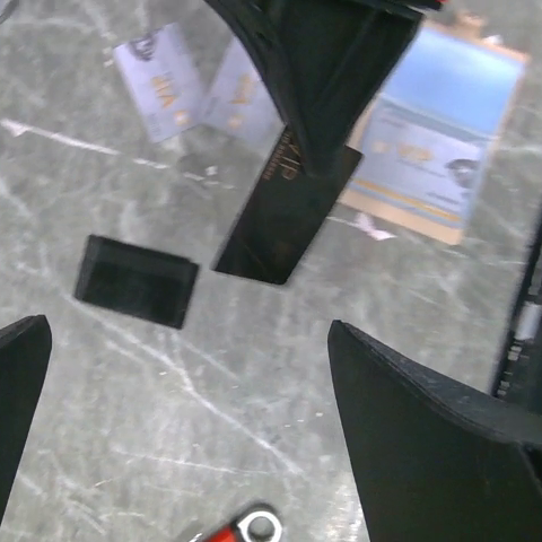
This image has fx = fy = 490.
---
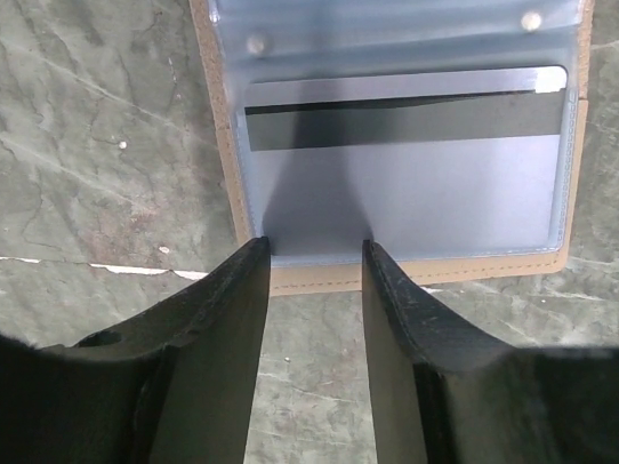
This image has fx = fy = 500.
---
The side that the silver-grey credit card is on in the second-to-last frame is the left.
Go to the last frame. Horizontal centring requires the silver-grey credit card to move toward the left.
